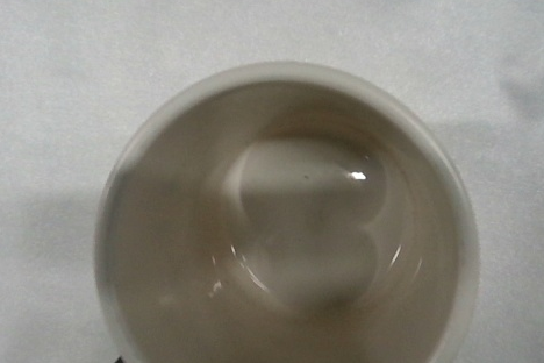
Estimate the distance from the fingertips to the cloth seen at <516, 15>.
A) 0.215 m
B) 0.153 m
B
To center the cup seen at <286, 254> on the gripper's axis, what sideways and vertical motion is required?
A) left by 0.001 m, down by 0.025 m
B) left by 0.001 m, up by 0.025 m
B
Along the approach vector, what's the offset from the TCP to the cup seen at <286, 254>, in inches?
0.8 in.
